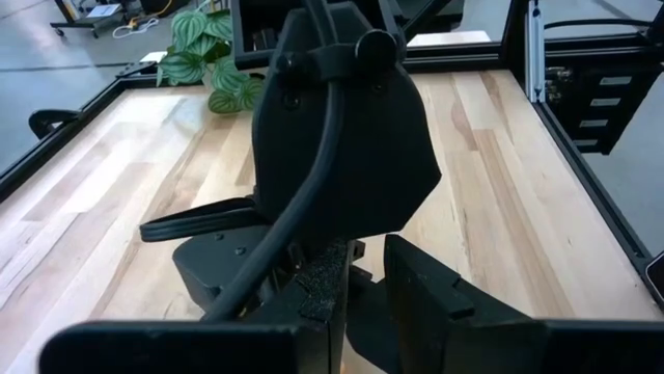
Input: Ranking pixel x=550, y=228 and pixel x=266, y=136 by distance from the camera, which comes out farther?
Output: pixel x=550, y=228
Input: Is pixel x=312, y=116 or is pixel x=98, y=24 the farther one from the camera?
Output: pixel x=98, y=24
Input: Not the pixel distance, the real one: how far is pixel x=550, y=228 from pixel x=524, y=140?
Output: 14.7 cm
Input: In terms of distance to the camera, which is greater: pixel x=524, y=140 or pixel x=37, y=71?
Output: pixel x=37, y=71
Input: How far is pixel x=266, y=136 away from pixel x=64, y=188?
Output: 49.5 cm
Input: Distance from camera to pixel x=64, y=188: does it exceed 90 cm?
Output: nope
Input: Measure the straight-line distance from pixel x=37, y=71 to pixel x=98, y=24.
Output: 102.0 cm
